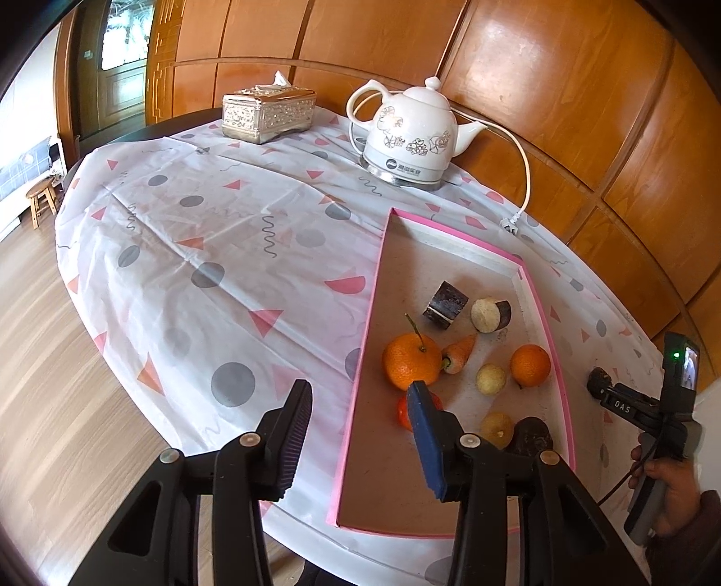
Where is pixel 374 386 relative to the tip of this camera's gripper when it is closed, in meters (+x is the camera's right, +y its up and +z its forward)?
(0.011, -0.015, 0.054)

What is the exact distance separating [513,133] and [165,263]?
1.910 ft

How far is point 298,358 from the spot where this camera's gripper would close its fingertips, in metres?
0.069

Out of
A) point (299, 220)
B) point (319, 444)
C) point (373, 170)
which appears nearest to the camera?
point (319, 444)

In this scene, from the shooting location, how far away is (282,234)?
0.870ft

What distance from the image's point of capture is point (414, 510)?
0.450 feet

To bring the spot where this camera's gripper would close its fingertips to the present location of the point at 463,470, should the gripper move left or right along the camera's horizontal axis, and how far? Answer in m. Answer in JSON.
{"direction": "right", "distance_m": 0.031}

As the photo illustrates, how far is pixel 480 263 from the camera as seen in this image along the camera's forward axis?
1.035 ft

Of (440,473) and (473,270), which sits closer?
(440,473)

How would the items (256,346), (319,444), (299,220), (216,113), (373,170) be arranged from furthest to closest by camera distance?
(216,113), (373,170), (299,220), (256,346), (319,444)

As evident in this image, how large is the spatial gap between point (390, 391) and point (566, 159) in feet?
1.721

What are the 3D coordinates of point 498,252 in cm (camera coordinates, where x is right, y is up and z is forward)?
(17.3, 7.6, 30.6)

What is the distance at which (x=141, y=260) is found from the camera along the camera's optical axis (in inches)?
7.76

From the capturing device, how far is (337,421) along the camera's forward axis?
167 millimetres

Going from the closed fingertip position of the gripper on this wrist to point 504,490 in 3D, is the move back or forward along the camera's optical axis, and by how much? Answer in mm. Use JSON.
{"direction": "back", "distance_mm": 78}

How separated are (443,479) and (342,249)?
0.238 meters

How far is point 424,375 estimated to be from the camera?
16.9cm

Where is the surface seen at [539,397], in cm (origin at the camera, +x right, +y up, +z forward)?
(17.2, -7.9, 21.5)

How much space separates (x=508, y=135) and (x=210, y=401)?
589mm

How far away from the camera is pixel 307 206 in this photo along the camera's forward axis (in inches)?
11.96

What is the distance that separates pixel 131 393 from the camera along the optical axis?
0.159 m

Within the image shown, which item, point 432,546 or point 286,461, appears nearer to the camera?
point 286,461

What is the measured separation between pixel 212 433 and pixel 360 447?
3.81 inches

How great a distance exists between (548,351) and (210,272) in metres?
0.321

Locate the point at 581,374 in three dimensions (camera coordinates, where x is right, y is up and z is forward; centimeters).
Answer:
(28.4, -7.7, 26.3)

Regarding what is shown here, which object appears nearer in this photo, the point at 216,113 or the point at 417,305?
the point at 417,305

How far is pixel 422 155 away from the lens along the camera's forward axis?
14.41 inches
